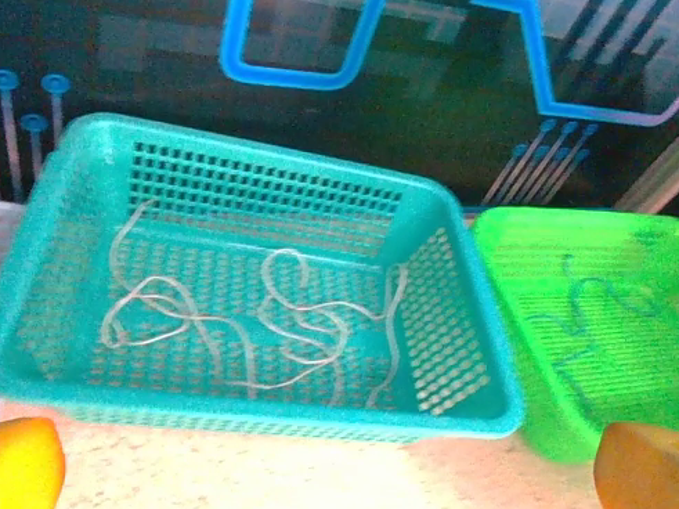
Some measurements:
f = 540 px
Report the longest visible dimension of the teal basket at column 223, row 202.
35.4 cm

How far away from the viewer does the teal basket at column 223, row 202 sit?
50.9 cm

